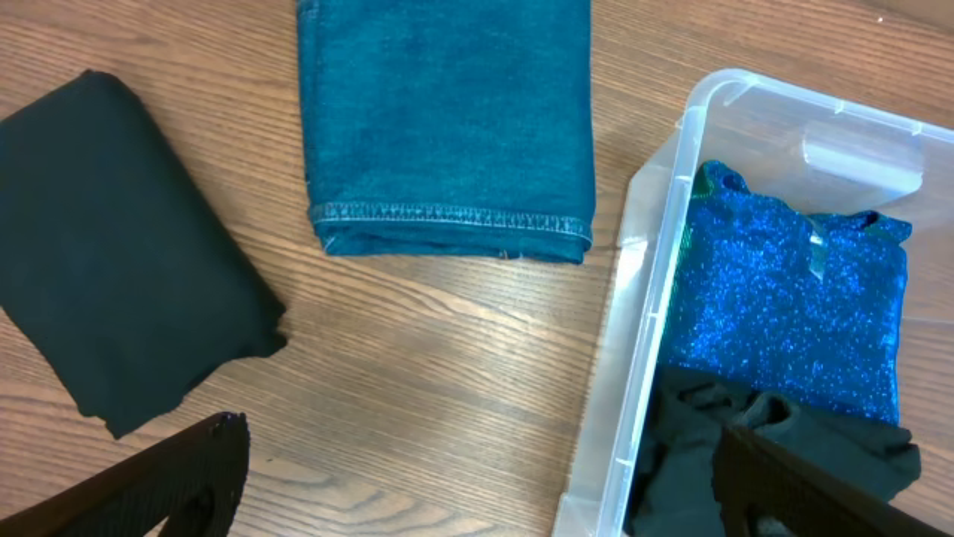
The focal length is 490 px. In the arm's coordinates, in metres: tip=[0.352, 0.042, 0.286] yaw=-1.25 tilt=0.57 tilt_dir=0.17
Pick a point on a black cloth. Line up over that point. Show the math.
Black cloth: pixel (137, 297)
Spot straight below the gripper: (441, 351)
Gap right in the image ~ -0.211 m
Gap up in the image ~ 0.038 m
Image right, in the arm's axes = (cos(yaw), sin(yaw)) = (cos(-1.25), sin(-1.25)) = (0.315, -0.949)
Image up, in the arm's axes = (-sin(yaw), cos(yaw)) = (0.949, 0.315)
Move = gap right * image right + gap up * image up = -0.211 * (0.315, -0.949) + 0.038 * (0.949, 0.315) = (-0.030, 0.212) m
Target = tip + move = (0.352, 0.042) + (-0.030, 0.212) = (0.322, 0.254) m
Length of the move = sqrt((-0.030)**2 + 0.212**2) = 0.214 m
Already lined up (within 0.02 m)? 0.214 >= 0.02, so no
